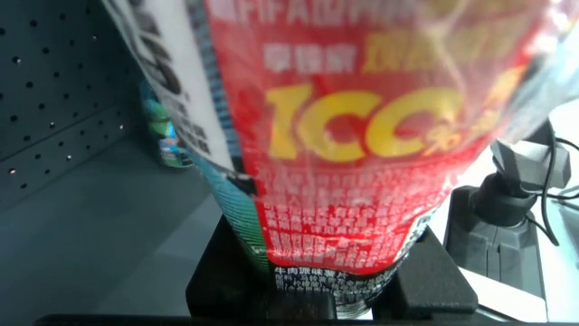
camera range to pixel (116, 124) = 38 centimetres
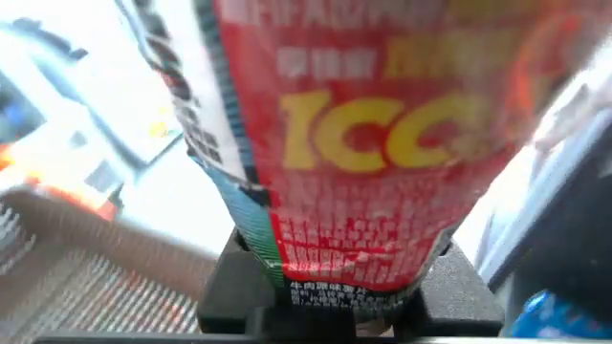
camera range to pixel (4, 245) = 39 centimetres
